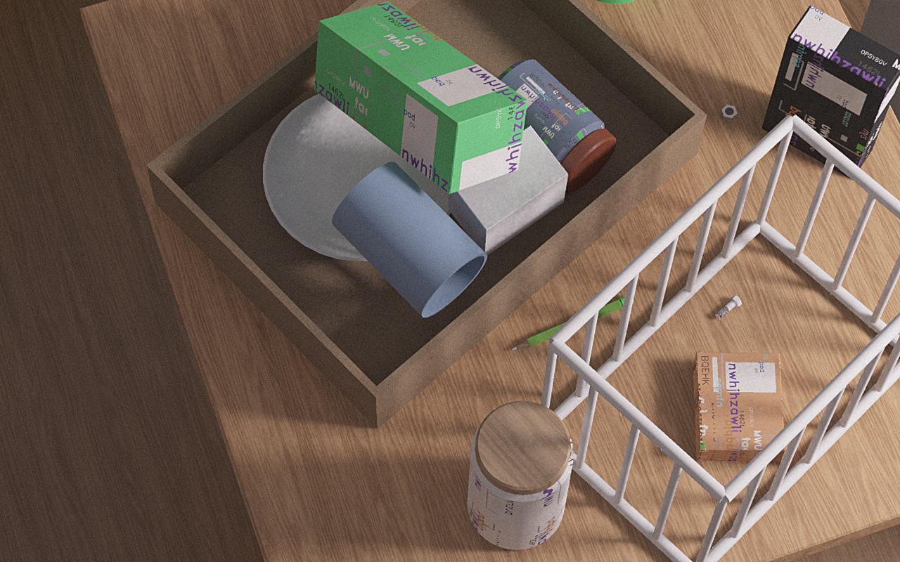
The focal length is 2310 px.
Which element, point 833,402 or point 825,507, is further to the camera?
point 825,507

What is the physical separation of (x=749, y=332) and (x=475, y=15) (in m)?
0.41

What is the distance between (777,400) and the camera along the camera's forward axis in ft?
6.56

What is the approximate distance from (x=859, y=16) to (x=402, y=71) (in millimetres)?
1113

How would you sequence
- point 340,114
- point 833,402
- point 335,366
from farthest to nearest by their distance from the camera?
1. point 340,114
2. point 335,366
3. point 833,402

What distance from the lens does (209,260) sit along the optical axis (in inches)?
81.79

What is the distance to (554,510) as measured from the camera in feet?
6.25

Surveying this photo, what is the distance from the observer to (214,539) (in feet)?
8.57

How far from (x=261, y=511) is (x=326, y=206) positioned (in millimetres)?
294

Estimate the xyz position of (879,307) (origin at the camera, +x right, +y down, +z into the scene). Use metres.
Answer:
(0.376, 0.023, 2.017)

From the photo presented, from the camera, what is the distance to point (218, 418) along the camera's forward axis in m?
2.02

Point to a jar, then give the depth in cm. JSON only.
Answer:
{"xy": [561, 122], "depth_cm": 205.5}

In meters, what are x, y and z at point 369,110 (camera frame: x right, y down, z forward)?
(-0.070, -0.148, 2.000)

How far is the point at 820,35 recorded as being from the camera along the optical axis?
198.9 cm

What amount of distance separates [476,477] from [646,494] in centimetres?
19.7

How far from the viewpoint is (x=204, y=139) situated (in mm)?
2063

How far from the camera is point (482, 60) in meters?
2.17

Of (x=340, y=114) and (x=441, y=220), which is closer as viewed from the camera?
(x=441, y=220)
